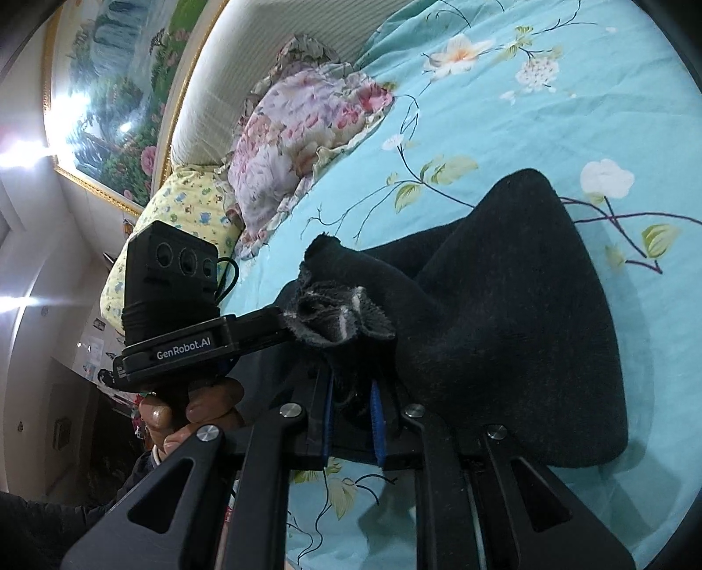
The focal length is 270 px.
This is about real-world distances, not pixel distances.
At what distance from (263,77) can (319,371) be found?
580 millimetres

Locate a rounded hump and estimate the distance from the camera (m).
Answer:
[518,307], 0.081 m

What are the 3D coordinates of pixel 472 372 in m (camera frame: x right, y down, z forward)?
(0.044, 0.029, 0.085)

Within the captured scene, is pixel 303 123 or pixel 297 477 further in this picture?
pixel 303 123

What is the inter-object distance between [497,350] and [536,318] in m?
0.018

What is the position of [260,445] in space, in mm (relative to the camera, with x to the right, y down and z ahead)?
(-23, 41, 61)

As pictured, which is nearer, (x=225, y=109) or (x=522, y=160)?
(x=522, y=160)

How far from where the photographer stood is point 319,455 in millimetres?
63

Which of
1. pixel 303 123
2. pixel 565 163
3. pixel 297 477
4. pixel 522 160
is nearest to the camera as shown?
pixel 565 163

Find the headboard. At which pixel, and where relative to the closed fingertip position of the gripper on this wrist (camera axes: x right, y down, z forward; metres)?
[205, 101], offset (-0.338, -0.482, 0.328)

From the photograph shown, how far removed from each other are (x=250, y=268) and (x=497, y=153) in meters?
0.497

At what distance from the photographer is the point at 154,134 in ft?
2.487

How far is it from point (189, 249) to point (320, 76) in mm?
410

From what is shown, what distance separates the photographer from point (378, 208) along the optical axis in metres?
0.247

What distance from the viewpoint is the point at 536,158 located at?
120 millimetres

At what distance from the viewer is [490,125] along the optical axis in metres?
0.163

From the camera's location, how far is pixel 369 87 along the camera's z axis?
1.131 ft

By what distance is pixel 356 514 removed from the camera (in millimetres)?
121

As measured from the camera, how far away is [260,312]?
13.2 cm
